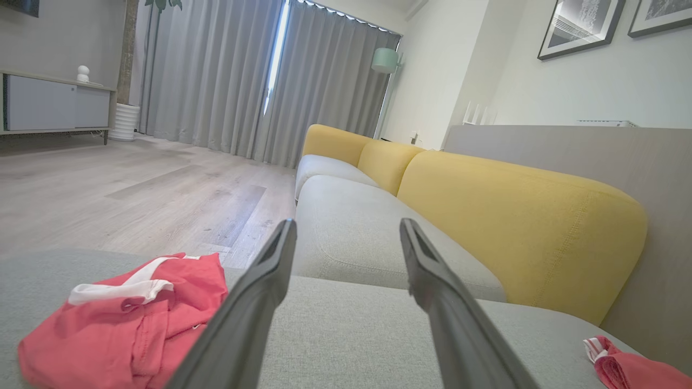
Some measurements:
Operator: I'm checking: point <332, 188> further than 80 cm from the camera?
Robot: yes
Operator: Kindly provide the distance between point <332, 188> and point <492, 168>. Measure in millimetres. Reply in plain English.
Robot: The actual distance between point <332, 188> and point <492, 168> is close to 662 mm.
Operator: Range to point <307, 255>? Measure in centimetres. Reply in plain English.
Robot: From the lens, point <307, 255> is about 67.7 cm away.
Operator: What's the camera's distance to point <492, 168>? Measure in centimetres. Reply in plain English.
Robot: Point <492, 168> is at a depth of 99.4 cm.
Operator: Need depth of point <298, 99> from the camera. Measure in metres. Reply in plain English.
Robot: Point <298, 99> is at a depth of 3.411 m.
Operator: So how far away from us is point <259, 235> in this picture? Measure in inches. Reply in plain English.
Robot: The camera sees point <259, 235> at a depth of 54.2 in.
